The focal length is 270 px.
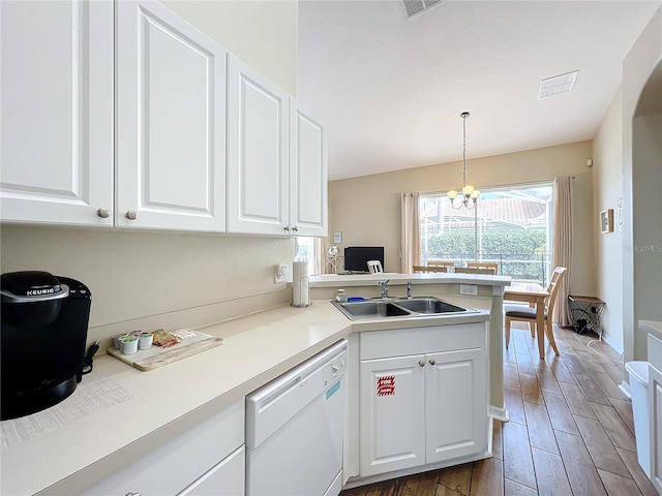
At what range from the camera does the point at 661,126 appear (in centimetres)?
227

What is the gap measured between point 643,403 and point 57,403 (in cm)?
241

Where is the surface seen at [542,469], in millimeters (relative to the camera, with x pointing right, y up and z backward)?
(1190, -1248, -1521)

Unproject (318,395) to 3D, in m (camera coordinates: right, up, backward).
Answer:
(-0.05, -0.59, -1.08)

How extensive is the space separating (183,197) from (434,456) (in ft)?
5.84

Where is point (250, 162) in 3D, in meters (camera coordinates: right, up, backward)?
(-0.37, 0.39, -1.24)

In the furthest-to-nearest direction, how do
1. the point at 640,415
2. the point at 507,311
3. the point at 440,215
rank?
the point at 440,215 → the point at 507,311 → the point at 640,415

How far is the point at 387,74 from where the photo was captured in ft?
8.98

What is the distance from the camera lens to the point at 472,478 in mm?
1471

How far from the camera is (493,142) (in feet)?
14.3

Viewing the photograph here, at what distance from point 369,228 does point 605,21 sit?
182 inches

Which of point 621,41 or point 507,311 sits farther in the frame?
point 507,311

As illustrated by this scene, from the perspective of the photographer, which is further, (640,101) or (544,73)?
(544,73)

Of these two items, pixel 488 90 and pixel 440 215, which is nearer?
pixel 488 90

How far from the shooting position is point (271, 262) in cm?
172

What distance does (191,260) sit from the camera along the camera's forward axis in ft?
4.23

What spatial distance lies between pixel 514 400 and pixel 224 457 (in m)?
2.39

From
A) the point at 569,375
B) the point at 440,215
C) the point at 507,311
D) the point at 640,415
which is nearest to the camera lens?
the point at 640,415

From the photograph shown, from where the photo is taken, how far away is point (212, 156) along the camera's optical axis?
106 cm

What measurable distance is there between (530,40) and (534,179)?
293cm

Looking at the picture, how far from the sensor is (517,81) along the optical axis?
2828mm

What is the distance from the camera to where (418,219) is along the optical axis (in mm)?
5621

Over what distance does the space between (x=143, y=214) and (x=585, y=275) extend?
5.66 m
